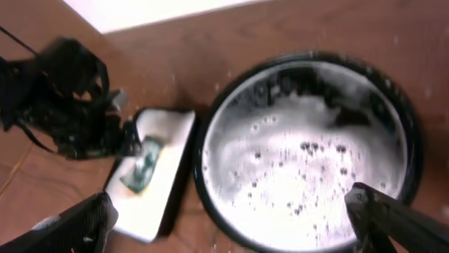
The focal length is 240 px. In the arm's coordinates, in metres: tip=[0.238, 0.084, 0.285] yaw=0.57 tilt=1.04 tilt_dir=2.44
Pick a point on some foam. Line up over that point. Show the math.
Foam: pixel (300, 171)
Where the gripper would land: (321, 245)
Offset right in the image ≈ -0.013 m
Offset up in the image ≈ 0.104 m
Image right, in the arm's axes = (cos(yaw), sin(yaw)) = (cos(0.57), sin(0.57)) = (0.842, 0.540)
Image up, in the arm's axes = (-sin(yaw), cos(yaw)) = (-0.540, 0.842)
Move = offset right × image right + offset up × image up = -0.013 × (0.842, 0.540) + 0.104 × (-0.540, 0.842) = (-0.067, 0.081) m
New position = tip + move = (0.238, 0.084) + (-0.067, 0.081) = (0.171, 0.165) m
Distance to move = √((-0.067)² + 0.081²) = 0.105 m
Lined up before moving (within 0.02 m)? 0.105 ≥ 0.02, so no
